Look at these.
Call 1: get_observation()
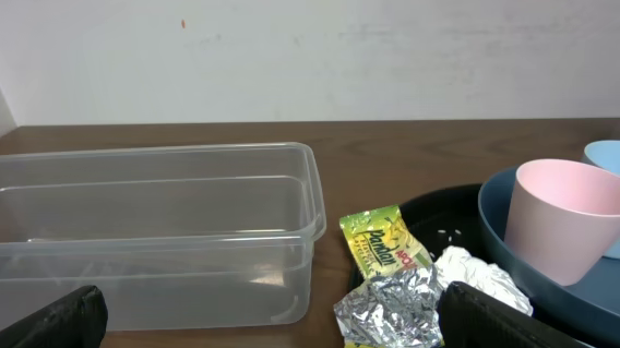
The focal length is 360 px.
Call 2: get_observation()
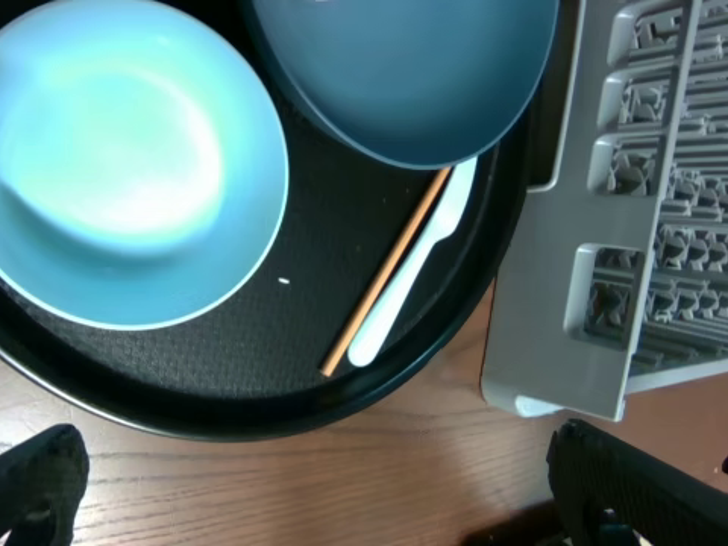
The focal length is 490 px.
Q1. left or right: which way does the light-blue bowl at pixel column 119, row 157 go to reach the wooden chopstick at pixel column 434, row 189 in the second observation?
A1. right

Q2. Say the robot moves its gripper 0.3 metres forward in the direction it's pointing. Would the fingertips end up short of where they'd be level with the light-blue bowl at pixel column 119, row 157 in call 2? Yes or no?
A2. no

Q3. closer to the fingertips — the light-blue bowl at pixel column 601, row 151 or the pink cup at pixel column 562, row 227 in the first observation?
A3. the pink cup

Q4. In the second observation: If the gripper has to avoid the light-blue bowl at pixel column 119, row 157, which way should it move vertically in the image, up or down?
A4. down

